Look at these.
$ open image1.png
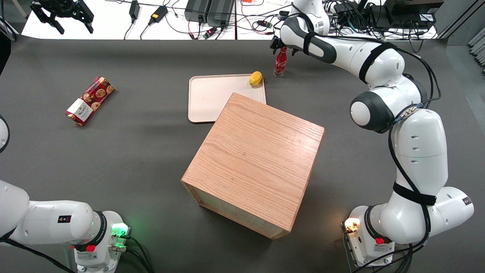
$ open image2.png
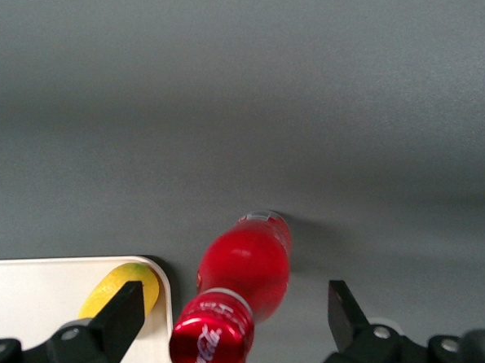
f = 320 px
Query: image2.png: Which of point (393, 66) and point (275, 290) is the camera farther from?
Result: point (393, 66)
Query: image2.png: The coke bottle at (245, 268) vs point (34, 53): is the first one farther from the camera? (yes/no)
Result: no
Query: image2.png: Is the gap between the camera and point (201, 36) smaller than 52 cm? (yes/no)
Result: yes
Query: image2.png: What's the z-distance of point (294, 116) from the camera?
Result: 27.7 cm
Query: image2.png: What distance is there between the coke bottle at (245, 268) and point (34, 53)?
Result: 30.8 cm
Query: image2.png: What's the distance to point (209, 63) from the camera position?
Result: 28.6 cm
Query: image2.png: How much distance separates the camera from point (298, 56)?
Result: 27.6 cm
